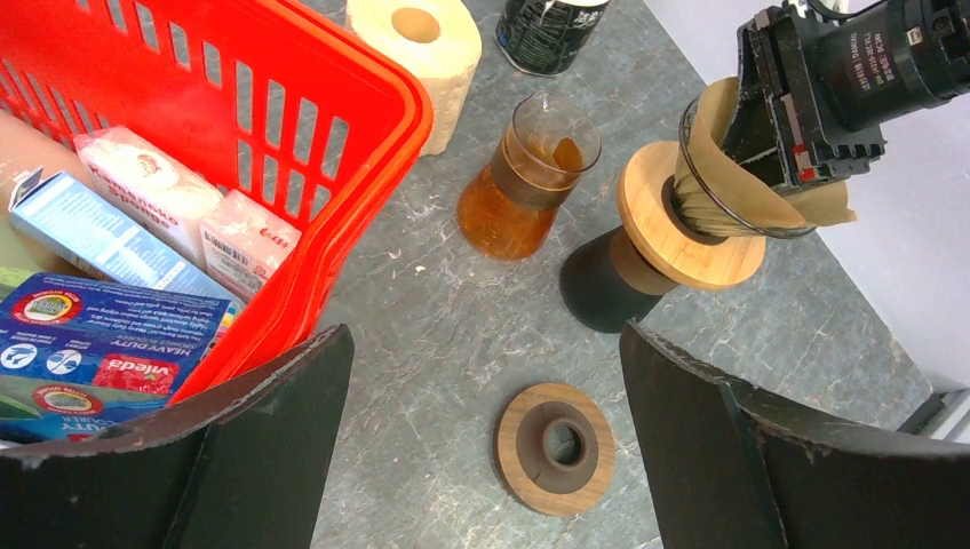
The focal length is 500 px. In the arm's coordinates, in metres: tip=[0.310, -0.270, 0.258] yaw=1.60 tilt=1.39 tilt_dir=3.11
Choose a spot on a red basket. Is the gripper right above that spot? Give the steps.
Red basket: at (146, 65)
Going straight down, the gripper lands at: (389, 458)
Gap right in the picture ≈ -0.151 m
Gap up in the picture ≈ 0.145 m
Picture right, in the arm's axes = (cos(yaw), sin(yaw)) = (cos(1.60), sin(1.60)) = (-0.029, 1.000)
Picture up, in the arm's axes = (-sin(yaw), cos(yaw)) = (-1.000, -0.029)
Move = gap right · picture right + gap up · picture up = -0.151 · (-0.029, 1.000) + 0.145 · (-1.000, -0.029) = (-0.141, -0.155) m
New position = tip + move = (0.310, -0.270) + (-0.141, -0.155) = (0.169, -0.425) m
Distance to move = √((-0.141)² + (-0.155)²) = 0.210 m
Lined up (within 0.02 m)? 0.210 ≥ 0.02, so no
